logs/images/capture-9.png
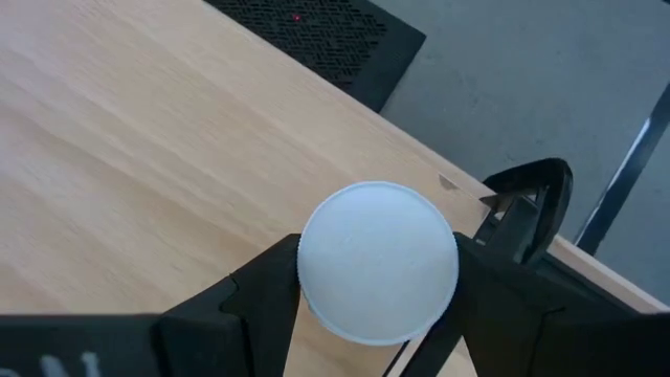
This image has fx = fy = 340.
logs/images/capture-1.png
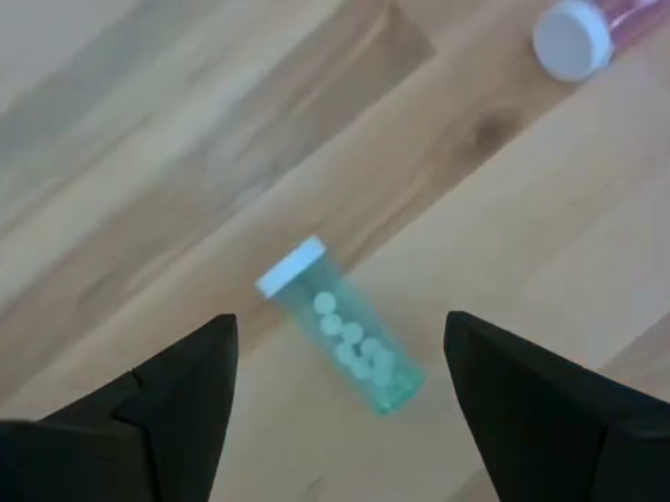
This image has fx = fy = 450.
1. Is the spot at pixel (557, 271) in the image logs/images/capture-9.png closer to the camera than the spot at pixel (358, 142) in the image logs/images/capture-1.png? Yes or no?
no
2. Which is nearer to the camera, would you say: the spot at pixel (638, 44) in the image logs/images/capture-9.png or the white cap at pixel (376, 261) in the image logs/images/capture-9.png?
the white cap at pixel (376, 261) in the image logs/images/capture-9.png
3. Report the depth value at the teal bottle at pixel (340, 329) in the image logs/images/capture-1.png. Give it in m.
approx. 0.172 m
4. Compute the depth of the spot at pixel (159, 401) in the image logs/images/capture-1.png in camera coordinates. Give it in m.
approx. 0.063 m
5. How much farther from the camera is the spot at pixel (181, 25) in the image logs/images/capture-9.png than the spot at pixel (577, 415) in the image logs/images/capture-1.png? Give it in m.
0.100 m
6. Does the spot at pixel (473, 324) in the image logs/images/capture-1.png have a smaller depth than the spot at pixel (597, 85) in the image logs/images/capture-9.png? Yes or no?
yes
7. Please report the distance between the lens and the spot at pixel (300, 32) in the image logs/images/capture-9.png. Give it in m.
approx. 0.610 m
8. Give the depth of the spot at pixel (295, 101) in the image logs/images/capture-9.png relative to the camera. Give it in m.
approx. 0.163 m
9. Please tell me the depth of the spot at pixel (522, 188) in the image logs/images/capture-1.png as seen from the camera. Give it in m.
approx. 0.181 m
